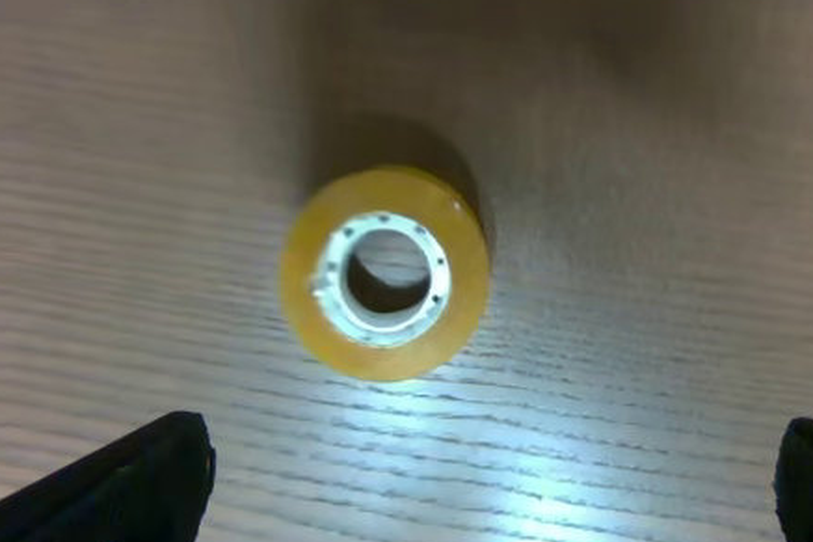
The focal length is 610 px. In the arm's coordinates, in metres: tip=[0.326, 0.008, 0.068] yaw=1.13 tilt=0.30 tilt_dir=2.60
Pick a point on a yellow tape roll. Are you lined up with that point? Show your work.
Yellow tape roll: at (384, 347)
Spot straight below the gripper: (476, 327)
Error right in the picture ≈ -0.024 m
Error up in the picture ≈ -0.005 m
Picture right, in the arm's axes = (cos(yaw), sin(yaw)) = (cos(1.13), sin(1.13)) = (0.427, 0.904)
Picture up, in the arm's axes = (-sin(yaw), cos(yaw)) = (-0.904, 0.427)
Move = error right × picture right + error up × picture up = -0.024 × (0.427, 0.904) + (-0.005) × (-0.904, 0.427) = (-0.006, -0.024) m
New position = tip + move = (0.326, 0.008) + (-0.006, -0.024) = (0.320, -0.016) m
Length of the move = √((-0.006)² + (-0.024)²) = 0.025 m
Lined up (within 0.02 m)? 0.025 ≥ 0.02, so no
